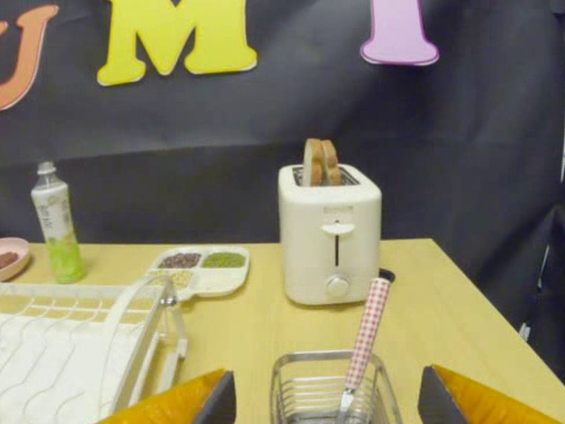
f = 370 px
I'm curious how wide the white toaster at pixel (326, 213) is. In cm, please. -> Probably around 11.9 cm.
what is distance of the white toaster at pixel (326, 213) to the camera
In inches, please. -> The camera is 16.6 in from the white toaster at pixel (326, 213).
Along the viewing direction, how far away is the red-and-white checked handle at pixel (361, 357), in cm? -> The red-and-white checked handle at pixel (361, 357) sits about 24.0 cm away.
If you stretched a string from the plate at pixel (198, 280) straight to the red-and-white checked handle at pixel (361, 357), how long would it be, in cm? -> Straight line: 34.1 cm.
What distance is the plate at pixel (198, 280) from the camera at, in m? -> Around 0.506 m.
